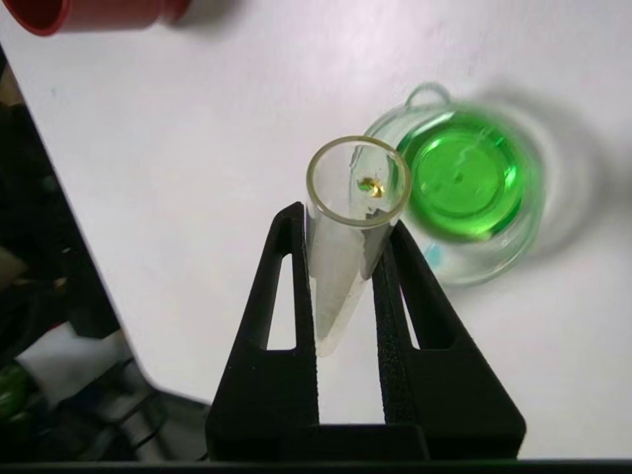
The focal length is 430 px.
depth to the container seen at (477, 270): 24 cm
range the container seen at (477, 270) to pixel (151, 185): 28 cm
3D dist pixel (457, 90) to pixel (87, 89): 32 cm
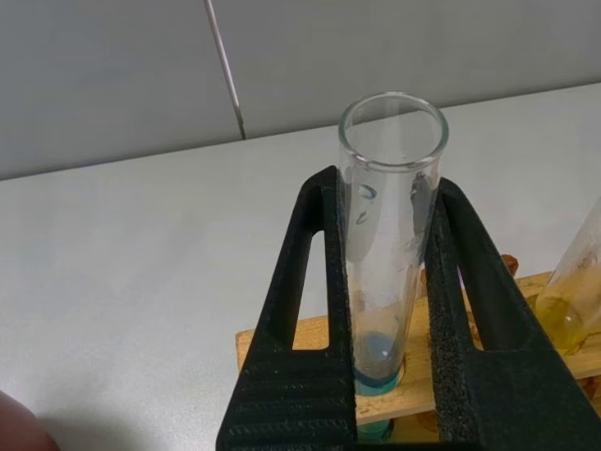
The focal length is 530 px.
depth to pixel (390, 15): 30 cm
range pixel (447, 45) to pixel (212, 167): 17 cm
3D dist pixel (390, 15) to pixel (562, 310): 21 cm
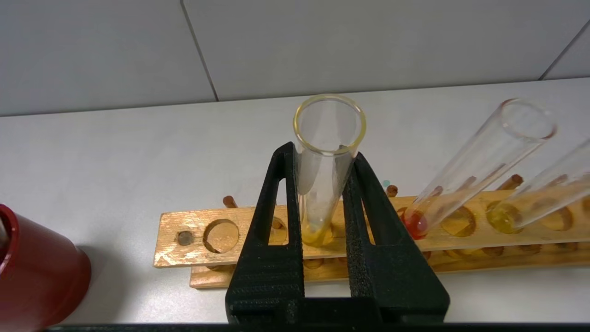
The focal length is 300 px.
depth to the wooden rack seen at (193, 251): 18 cm
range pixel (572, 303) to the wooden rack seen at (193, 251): 30 cm
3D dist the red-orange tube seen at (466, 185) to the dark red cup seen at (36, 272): 27 cm
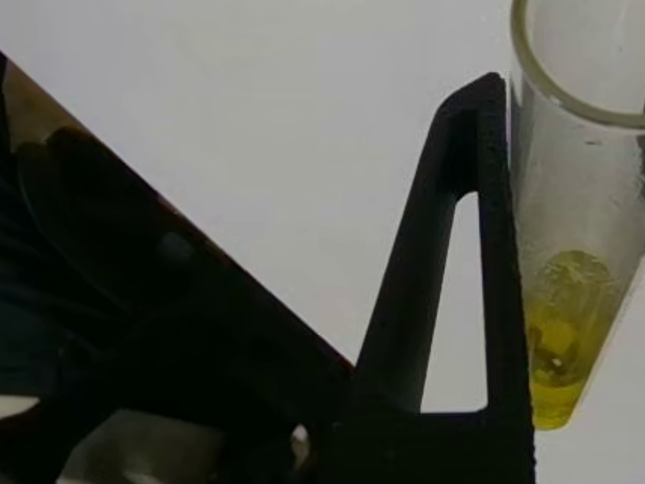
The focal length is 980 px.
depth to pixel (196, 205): 47 cm
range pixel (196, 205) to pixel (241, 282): 78 cm
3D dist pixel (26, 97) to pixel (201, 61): 96 cm
